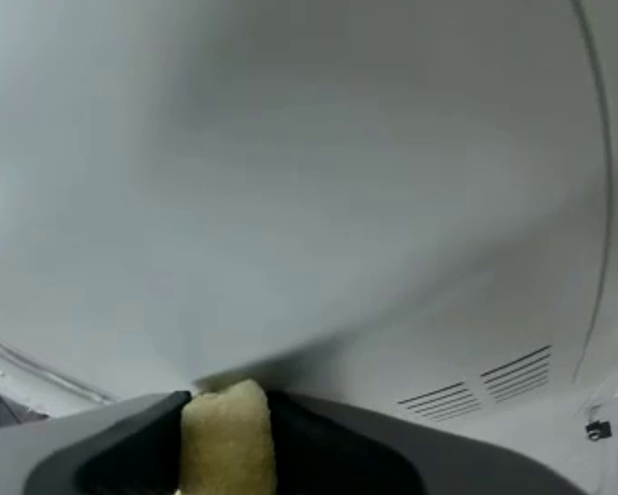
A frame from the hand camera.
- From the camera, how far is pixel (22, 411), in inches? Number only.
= 32.6
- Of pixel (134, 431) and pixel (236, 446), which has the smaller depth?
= pixel (134, 431)
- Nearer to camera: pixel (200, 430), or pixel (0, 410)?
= pixel (200, 430)
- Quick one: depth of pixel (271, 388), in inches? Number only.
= 4.0
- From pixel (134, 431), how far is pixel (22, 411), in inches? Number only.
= 73.8
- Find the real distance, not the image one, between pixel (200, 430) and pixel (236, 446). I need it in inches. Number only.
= 0.5
